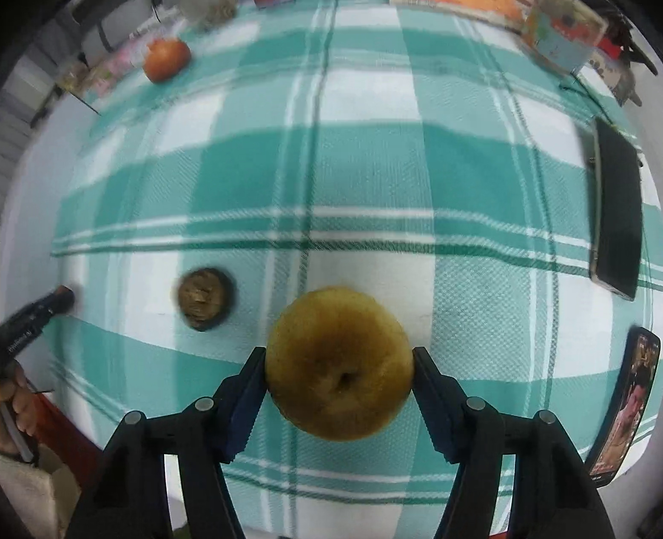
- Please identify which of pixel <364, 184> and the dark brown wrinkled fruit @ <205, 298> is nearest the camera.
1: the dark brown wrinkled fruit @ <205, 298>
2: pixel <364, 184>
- 1
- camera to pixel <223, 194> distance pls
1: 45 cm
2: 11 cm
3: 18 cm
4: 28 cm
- 3
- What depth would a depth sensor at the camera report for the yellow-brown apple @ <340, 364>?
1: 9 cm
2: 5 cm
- 1
